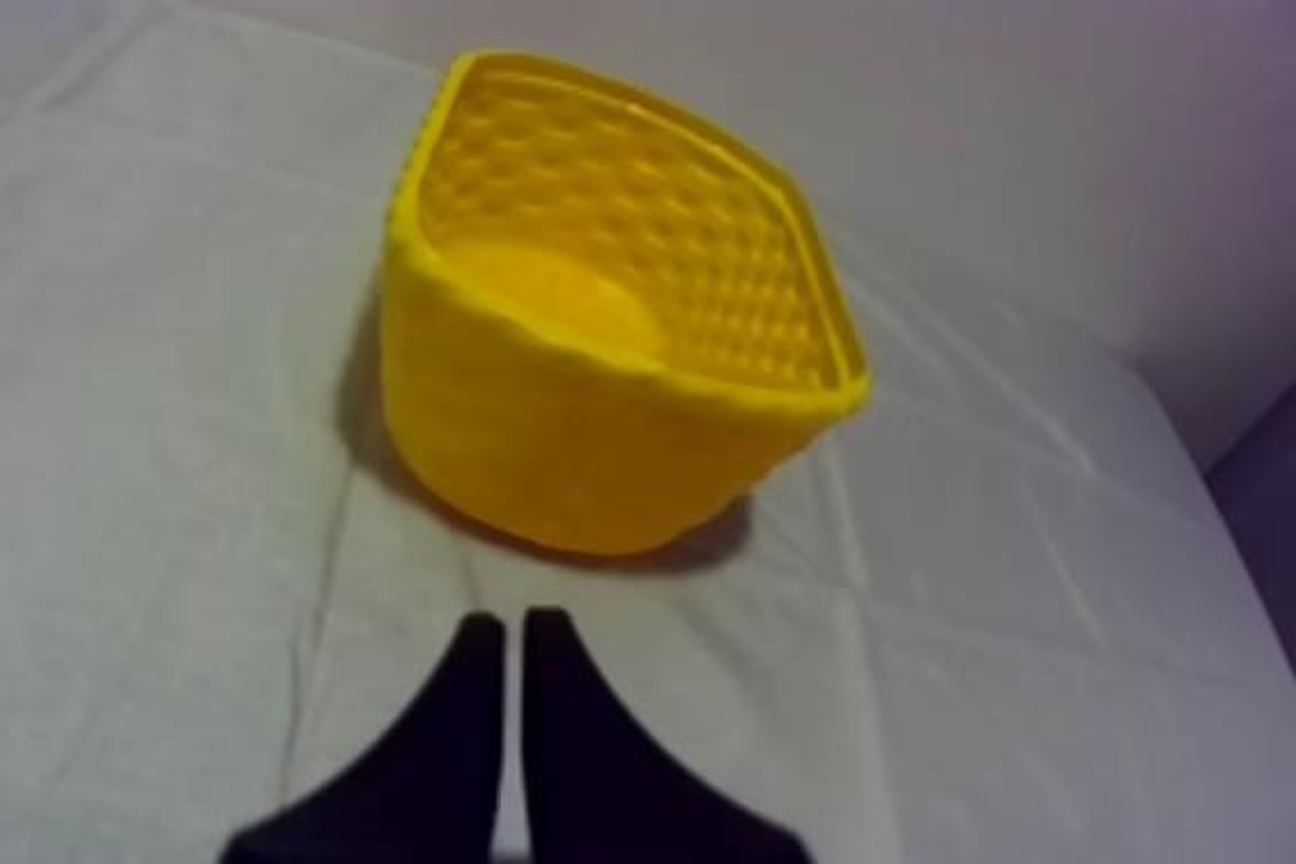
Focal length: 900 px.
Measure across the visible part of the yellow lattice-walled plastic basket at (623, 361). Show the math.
Physical size ~ 14.5 cm
Edges: (388, 237), (838, 417)
Size in the image = sqrt((838 - 388)**2 + (417 - 237)**2) = 485 px
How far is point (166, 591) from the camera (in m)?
0.255
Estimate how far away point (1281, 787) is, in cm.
37.4
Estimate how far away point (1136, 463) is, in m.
0.557
